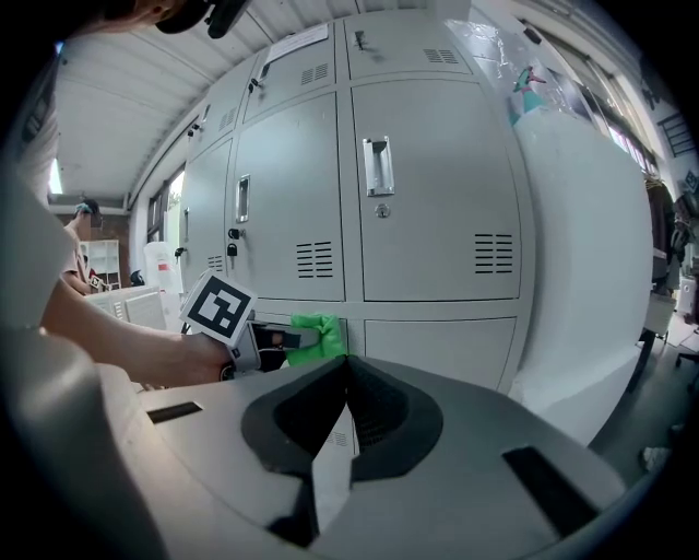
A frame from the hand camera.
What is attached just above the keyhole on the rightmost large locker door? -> A metal handle
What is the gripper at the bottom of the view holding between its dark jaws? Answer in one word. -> Nothing
How far away does the lockers seen at x=427, y=185 sit from the point where this was shot? Answer in cm. -> 22.0 cm
In three-dimensional space, how far apart are the lockers seen at x=427, y=185 and the spot seen at x=324, y=335? Answer in cm. -> 28.6 cm
How far is the point at x=392, y=315 to the point at x=457, y=236? Answer in cm. -> 15.8 cm
How much distance separates the camera from the spot seen at x=324, y=335? Answer in cm. -> 25.5 cm
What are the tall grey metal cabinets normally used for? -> Storing belongings securely
